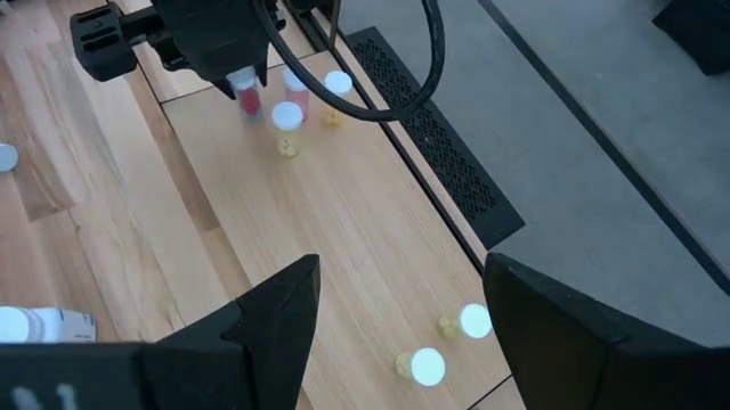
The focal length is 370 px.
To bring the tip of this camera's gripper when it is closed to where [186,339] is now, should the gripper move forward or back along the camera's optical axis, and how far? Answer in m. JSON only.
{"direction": "back", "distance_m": 0.050}

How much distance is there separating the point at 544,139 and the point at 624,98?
56.1cm

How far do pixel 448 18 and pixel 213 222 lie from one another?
1737 millimetres

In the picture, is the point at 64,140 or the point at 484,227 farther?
the point at 484,227

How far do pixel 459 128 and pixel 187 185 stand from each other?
129.0cm

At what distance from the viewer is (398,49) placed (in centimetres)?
162.8

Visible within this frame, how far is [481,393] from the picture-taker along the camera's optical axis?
33.2cm

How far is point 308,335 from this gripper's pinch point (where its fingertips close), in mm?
34

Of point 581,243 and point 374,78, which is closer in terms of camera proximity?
point 374,78

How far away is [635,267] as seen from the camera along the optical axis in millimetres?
1422

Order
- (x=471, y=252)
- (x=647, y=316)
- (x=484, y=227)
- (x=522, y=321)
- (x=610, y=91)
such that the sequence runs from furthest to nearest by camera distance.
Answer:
(x=610, y=91), (x=647, y=316), (x=484, y=227), (x=471, y=252), (x=522, y=321)

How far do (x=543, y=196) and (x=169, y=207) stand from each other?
140.6cm

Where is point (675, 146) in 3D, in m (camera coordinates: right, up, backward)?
(1.410, 0.283, -1.704)

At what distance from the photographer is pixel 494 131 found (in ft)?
5.092

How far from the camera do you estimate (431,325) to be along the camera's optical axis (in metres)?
0.346

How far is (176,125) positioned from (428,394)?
0.354 m

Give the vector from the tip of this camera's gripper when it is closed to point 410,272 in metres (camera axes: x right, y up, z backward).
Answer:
(0.026, -0.045, -0.251)

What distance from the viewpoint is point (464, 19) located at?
1.779 meters

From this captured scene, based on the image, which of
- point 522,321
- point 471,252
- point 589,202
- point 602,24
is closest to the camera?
point 522,321

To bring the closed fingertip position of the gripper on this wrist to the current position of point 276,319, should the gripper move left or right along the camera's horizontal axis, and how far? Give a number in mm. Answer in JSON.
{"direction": "left", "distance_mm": 29}

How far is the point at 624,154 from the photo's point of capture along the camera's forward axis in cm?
163.1

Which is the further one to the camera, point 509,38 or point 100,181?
point 509,38

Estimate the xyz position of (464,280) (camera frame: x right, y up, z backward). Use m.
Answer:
(0.092, -0.073, -0.366)

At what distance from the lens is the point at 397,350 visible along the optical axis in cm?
33.3

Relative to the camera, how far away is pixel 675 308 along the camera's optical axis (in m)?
1.384

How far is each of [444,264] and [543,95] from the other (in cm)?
159.6

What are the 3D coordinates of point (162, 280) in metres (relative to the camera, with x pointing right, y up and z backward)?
(-0.204, -0.072, -0.359)
